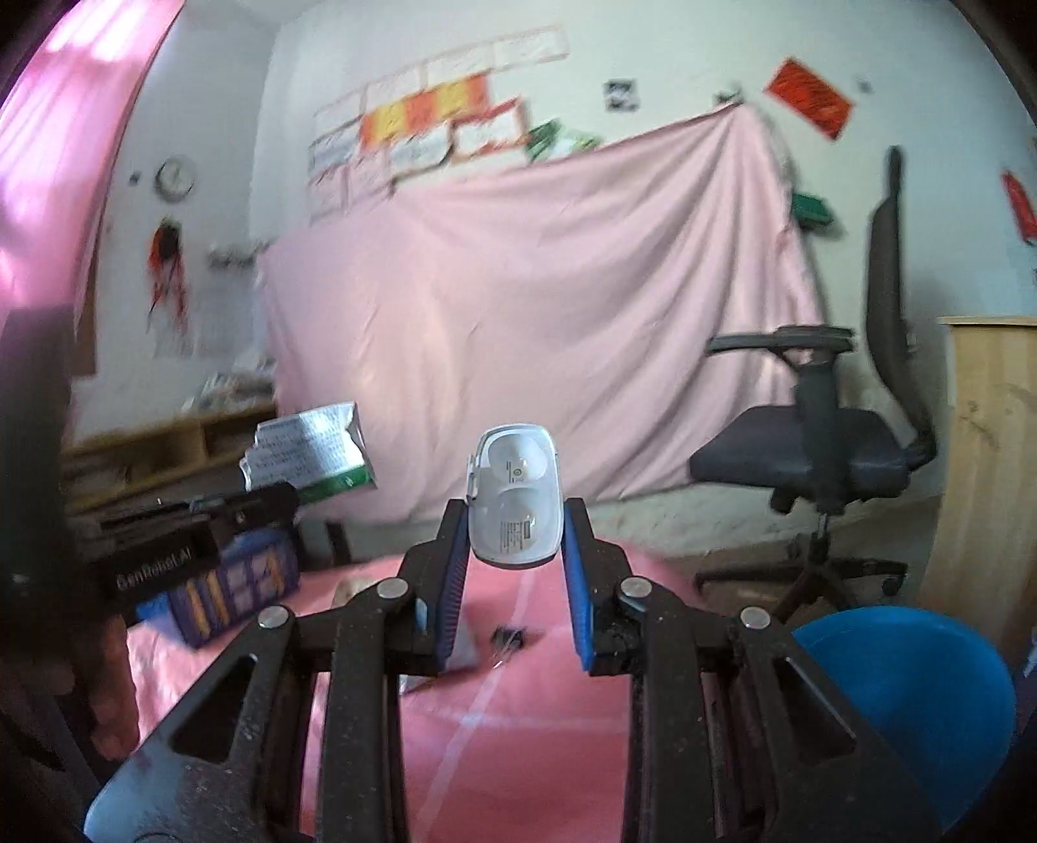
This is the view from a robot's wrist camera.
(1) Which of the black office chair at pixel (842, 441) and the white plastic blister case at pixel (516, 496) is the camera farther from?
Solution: the black office chair
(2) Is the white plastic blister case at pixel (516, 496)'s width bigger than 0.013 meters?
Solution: yes
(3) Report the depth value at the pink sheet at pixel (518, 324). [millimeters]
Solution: 1186 millimeters
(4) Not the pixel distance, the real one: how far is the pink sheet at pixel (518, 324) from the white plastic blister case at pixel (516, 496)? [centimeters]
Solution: 111.0 centimeters
